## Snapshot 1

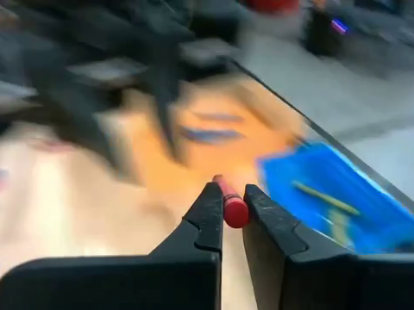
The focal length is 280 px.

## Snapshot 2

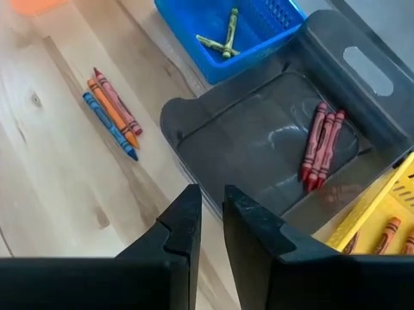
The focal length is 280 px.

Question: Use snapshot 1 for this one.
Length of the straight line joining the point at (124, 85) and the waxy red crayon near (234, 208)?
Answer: Roughly 12.7 cm in a straight line.

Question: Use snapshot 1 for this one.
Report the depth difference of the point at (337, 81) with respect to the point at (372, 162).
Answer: 102.8 cm farther.

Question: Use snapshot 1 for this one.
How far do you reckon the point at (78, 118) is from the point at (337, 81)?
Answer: Around 307.1 cm, point to point.

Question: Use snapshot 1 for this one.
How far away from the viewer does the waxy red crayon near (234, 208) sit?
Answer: Around 8.7 cm.

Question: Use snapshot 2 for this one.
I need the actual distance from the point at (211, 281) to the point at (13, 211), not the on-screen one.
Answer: About 19.3 cm, straight-line.

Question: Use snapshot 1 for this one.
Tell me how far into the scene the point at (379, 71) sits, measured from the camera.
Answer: Around 300.1 cm.

